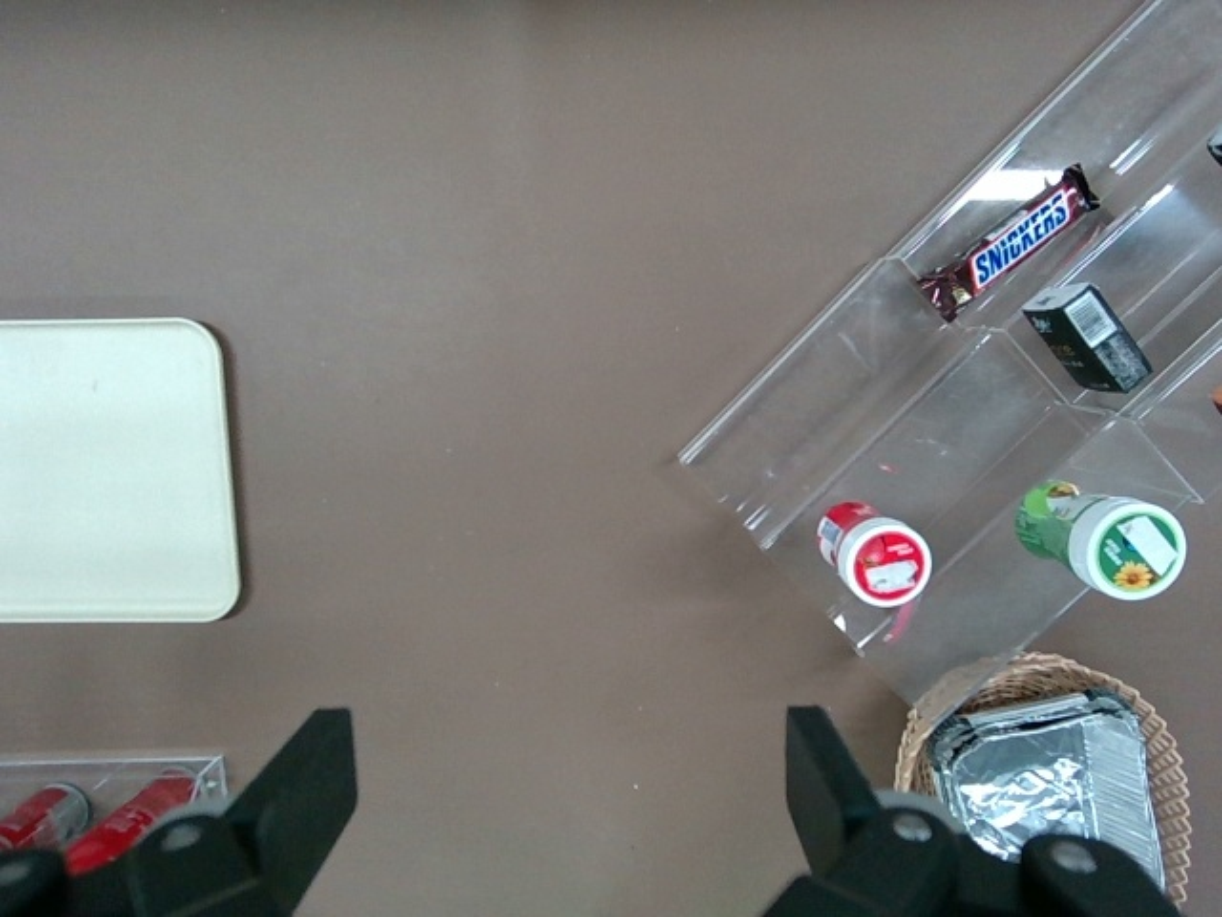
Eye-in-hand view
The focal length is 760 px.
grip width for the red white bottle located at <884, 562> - 1.8 inches
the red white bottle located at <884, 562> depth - 16.5 inches
